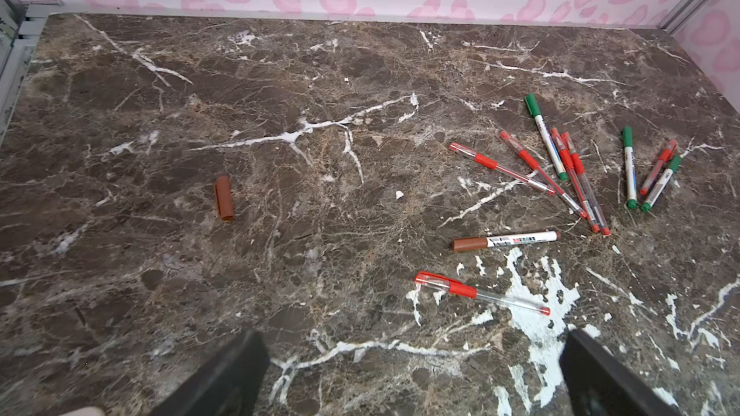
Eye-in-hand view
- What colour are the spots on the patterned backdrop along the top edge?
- The spots are pink.
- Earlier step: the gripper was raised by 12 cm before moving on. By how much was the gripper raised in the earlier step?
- It was raised by 12 cm.
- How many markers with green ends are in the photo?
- There are three markers with green ends.
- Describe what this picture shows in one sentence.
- Several pens and markers lie scattered on a dark brown marble-patterned surface with white veins, with dark gripper parts blurred at the bottom edge.
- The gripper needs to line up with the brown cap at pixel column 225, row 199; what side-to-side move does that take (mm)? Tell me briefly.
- From here, 179mm left.
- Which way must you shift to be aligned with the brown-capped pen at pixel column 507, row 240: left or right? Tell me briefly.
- It's right for the brown-capped pen at pixel column 507, row 240.
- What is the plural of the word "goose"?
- Geese
